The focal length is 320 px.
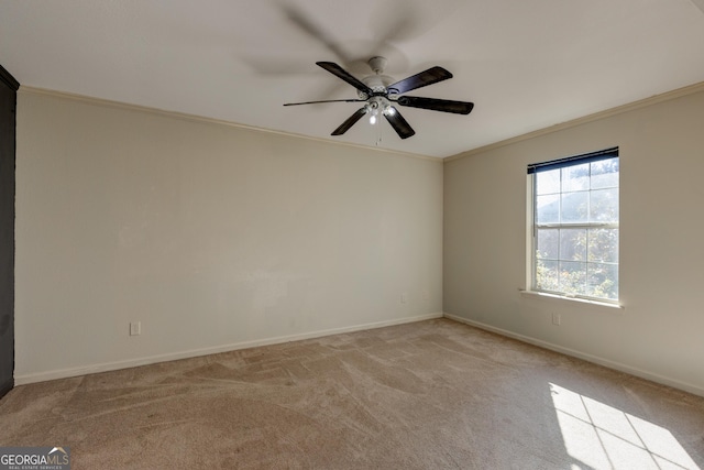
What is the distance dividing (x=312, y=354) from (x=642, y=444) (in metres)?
2.57

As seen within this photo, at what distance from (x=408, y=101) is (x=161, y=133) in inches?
95.5

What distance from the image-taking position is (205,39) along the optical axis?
6.61 feet

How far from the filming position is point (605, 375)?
113 inches

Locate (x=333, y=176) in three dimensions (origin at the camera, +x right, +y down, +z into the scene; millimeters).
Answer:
(-228, -734, 4059)

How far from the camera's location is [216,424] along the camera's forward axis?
2113 mm

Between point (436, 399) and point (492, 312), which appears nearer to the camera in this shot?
point (436, 399)

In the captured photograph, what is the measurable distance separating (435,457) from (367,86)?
2.38 meters

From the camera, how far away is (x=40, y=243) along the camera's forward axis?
8.87ft

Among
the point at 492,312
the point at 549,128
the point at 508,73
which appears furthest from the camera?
the point at 492,312

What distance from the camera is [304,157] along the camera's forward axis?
3.86m

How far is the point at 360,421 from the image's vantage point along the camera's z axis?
2.16m

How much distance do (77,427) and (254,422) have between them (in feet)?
3.63

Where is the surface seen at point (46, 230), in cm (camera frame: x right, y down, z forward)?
(-258, -4, 272)

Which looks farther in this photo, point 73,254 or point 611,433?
point 73,254

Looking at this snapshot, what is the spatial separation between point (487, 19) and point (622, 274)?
2.61 meters

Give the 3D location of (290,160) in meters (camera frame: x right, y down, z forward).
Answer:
(-0.71, -0.88, 3.78)

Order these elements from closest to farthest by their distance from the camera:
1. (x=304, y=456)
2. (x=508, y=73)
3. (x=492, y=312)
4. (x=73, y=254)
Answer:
(x=304, y=456) < (x=508, y=73) < (x=73, y=254) < (x=492, y=312)

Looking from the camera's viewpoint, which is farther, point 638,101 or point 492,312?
point 492,312

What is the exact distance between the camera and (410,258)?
468 centimetres

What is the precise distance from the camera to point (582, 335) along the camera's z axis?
326 cm

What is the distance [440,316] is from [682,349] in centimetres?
268

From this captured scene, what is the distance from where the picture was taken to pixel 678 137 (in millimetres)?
2660
